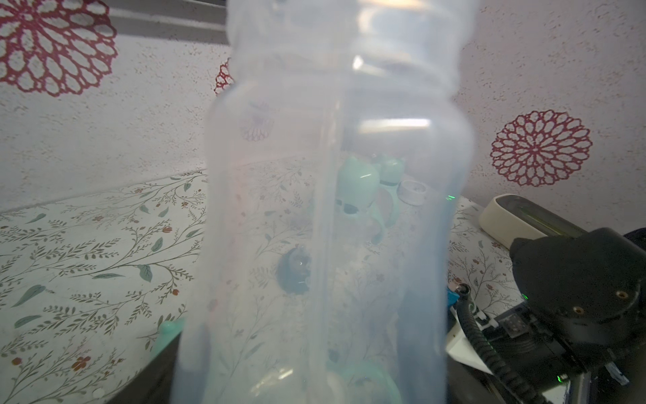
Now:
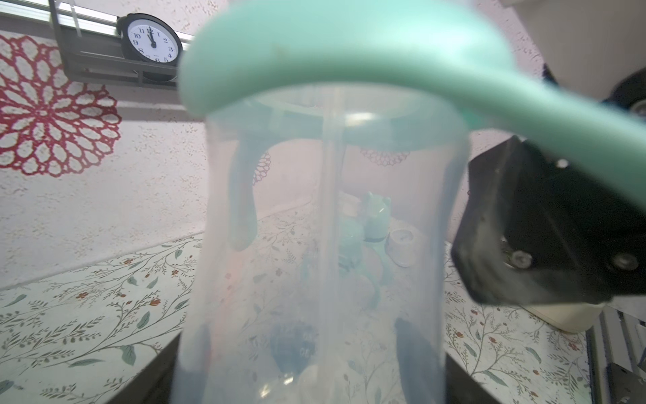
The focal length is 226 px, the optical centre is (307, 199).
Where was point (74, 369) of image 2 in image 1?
[97, 281]
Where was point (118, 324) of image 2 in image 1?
[134, 246]
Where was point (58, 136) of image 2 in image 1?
[49, 48]
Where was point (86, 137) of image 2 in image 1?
[80, 52]
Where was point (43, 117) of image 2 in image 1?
[30, 23]
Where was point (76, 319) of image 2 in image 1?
[94, 239]
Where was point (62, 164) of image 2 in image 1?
[58, 82]
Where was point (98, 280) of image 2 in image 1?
[111, 205]
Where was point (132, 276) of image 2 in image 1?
[143, 205]
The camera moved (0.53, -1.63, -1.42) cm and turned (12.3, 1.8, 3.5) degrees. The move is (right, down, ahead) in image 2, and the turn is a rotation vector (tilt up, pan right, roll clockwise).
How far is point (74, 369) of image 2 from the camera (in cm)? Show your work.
In image 1: (97, 281)
Lens distortion: small, but non-square pixels can throw off triangulation
Depth ≈ 29.5 cm
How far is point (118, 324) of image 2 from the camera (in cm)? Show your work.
In image 1: (134, 246)
Lens distortion: small, but non-square pixels can throw off triangulation
Depth ≈ 35.7 cm
